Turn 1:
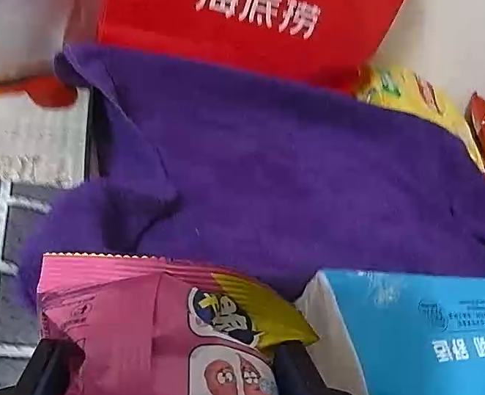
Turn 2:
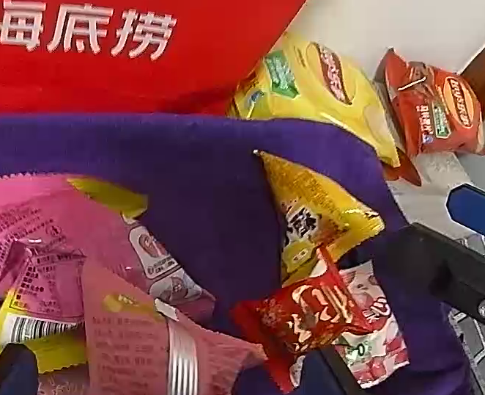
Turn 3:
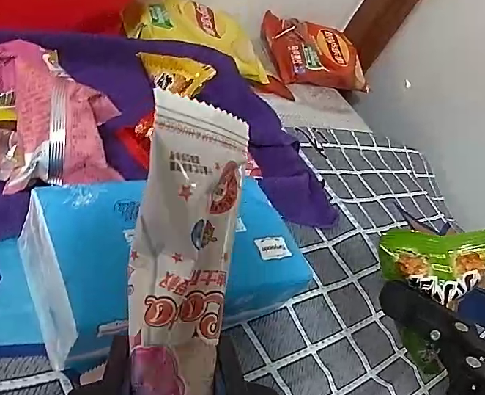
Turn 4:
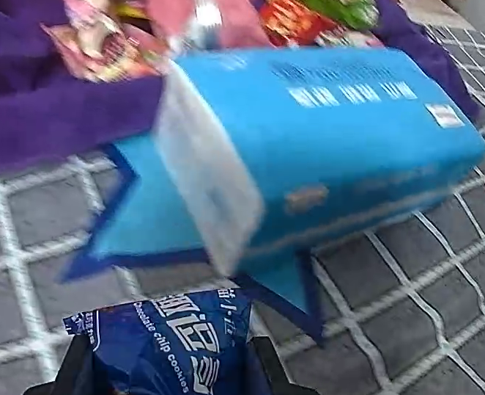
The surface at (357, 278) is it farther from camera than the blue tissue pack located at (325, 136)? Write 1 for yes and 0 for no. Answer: 1
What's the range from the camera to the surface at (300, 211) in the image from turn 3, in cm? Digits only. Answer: 39.5
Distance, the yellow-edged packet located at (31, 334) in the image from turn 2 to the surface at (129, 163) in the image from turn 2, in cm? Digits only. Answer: 13.1
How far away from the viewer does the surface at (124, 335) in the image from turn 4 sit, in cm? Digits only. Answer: 10.5
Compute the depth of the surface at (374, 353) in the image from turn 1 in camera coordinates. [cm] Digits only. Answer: 15.0
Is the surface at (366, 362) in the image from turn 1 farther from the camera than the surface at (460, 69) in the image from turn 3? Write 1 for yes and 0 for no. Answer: 0
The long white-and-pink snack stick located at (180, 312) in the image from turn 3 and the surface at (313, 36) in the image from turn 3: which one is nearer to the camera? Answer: long white-and-pink snack stick located at (180, 312) in the image from turn 3
